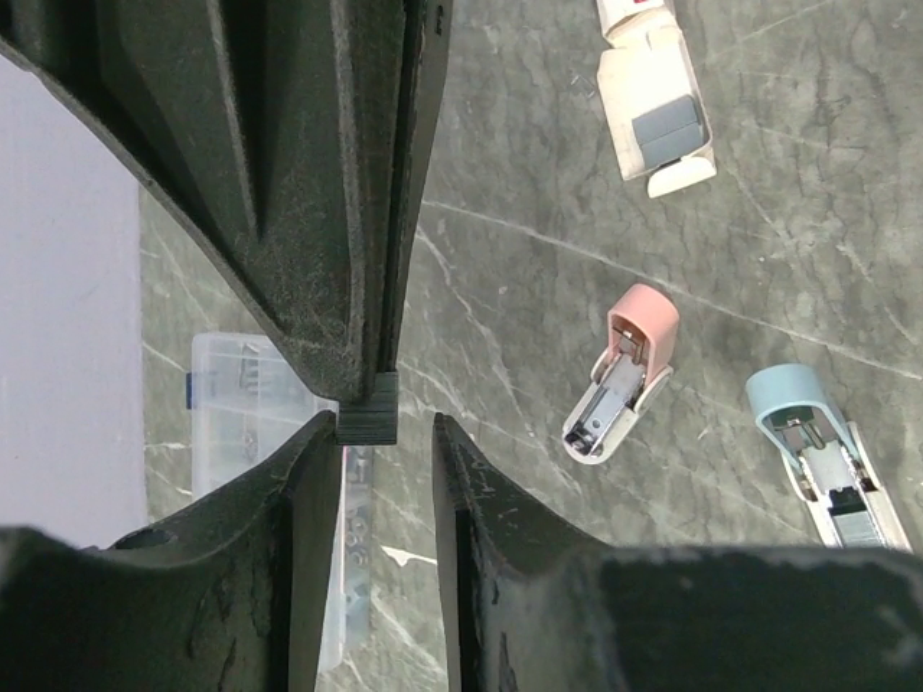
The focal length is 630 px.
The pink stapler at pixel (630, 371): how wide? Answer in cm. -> My estimate is 3.0 centimeters.
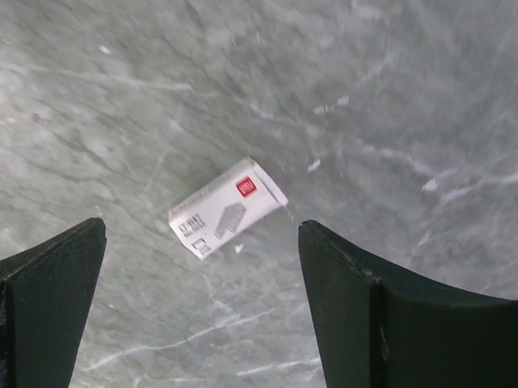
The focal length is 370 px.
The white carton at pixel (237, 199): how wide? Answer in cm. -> My estimate is 3.1 centimeters.
